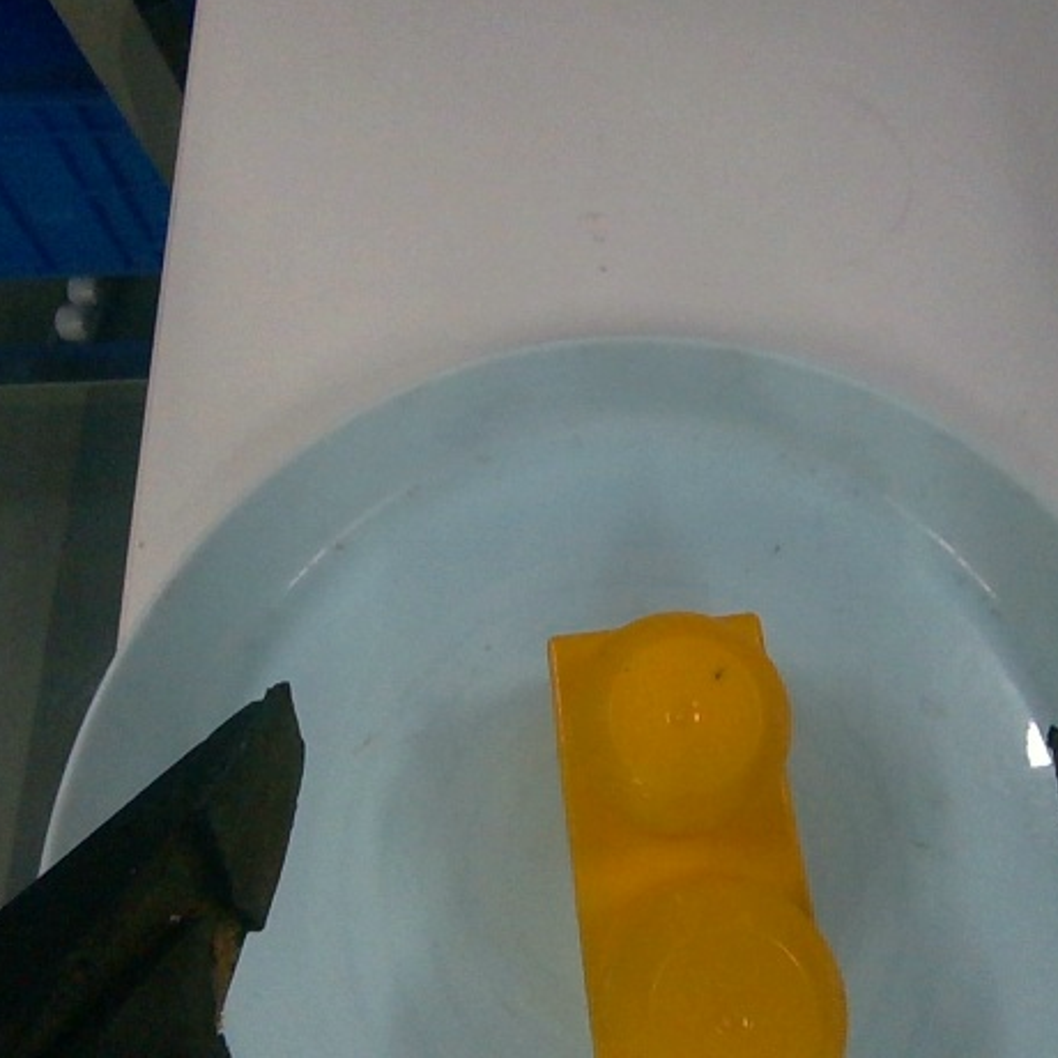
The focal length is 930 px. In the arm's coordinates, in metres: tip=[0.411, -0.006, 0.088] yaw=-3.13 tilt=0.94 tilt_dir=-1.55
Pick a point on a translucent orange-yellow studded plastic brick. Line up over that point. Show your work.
Translucent orange-yellow studded plastic brick: pixel (695, 852)
Going straight down, the gripper lands at: (667, 748)
Offset right in the picture: about 0.004 m
Offset up in the picture: about -0.010 m
Picture right, in the arm's axes = (cos(yaw), sin(yaw)) = (cos(-3.13), sin(-3.13)) = (-1.000, -0.012)
Picture up, in the arm's axes = (-sin(yaw), cos(yaw)) = (0.012, -1.000)
Move = offset right * picture right + offset up * picture up = 0.004 * (-1.000, -0.012) + (-0.010) * (0.012, -1.000) = (-0.004, 0.010) m
Target = tip + move = (0.411, -0.006) + (-0.004, 0.010) = (0.407, 0.004) m
Length of the move = sqrt((-0.004)^2 + 0.010^2) = 0.011 m
Lined up before the move (within 0.02 m)? 0.011 < 0.02, so yes
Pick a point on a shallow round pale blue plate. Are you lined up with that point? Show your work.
Shallow round pale blue plate: pixel (392, 622)
Going straight down, the gripper lands at: (667, 748)
Offset right in the picture: about -0.045 m
Offset up in the picture: about 0.034 m
Picture right, in the arm's axes = (cos(yaw), sin(yaw)) = (cos(-3.13), sin(-3.13)) = (-1.000, -0.012)
Picture up, in the arm's axes = (-sin(yaw), cos(yaw)) = (0.012, -1.000)
Move = offset right * picture right + offset up * picture up = -0.045 * (-1.000, -0.012) + 0.034 * (0.012, -1.000) = (0.045, -0.033) m
Target = tip + move = (0.411, -0.006) + (0.045, -0.033) = (0.456, -0.039) m
Length of the move = sqrt(0.045^2 + (-0.033)^2) = 0.056 m
Lined up (within 0.02 m)? 0.056 >= 0.02, so no
